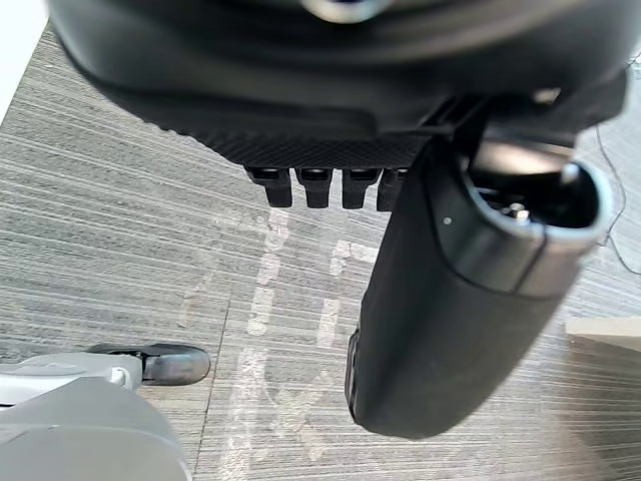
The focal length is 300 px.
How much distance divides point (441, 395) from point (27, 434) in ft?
0.601

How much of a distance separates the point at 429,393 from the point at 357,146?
0.057 meters

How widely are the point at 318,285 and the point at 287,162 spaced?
1.997 ft

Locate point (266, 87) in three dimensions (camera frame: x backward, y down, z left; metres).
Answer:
(-0.043, -0.024, 0.010)

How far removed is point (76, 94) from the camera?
52.8cm

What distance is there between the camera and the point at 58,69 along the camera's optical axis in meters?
0.520

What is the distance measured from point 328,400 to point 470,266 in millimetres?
693

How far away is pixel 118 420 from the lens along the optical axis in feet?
0.565

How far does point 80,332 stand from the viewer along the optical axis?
483mm

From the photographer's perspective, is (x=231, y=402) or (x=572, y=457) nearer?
(x=231, y=402)

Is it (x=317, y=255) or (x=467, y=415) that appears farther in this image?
(x=317, y=255)

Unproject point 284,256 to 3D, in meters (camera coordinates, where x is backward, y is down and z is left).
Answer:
(-0.659, 0.001, 0.114)

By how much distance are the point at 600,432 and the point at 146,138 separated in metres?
1.626

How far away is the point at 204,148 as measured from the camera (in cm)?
61.3

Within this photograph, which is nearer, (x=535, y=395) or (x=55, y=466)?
(x=55, y=466)

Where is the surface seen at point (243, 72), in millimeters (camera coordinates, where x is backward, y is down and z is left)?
(-41, -25, 13)

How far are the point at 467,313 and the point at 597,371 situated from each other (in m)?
1.469

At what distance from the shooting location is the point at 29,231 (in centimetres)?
47.1

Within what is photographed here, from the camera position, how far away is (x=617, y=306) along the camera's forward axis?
1233mm

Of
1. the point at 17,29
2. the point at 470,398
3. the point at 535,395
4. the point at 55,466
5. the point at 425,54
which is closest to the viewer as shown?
the point at 425,54

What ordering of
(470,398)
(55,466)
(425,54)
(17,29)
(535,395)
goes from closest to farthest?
(425,54) < (470,398) < (55,466) < (17,29) < (535,395)

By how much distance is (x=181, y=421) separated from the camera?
53.3cm

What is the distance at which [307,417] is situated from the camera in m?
0.637
